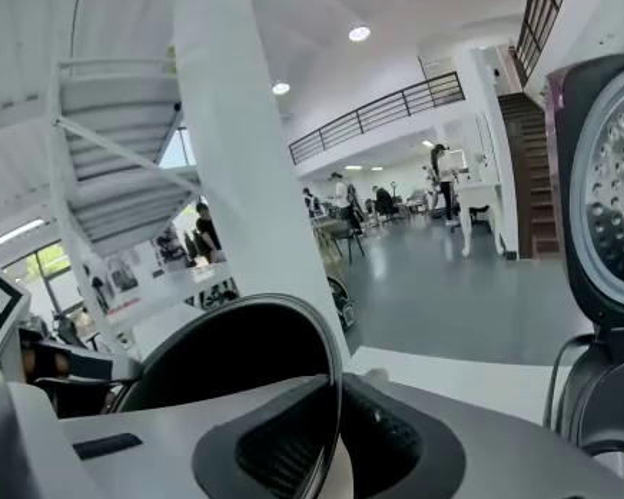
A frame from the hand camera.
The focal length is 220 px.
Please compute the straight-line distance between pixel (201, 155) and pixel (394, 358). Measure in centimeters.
81.1cm
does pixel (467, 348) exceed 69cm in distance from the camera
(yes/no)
yes
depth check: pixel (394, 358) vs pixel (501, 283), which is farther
pixel (501, 283)
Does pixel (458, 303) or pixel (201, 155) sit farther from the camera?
pixel (458, 303)
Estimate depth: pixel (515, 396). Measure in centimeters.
21.9cm
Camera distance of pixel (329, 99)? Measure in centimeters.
548.2cm
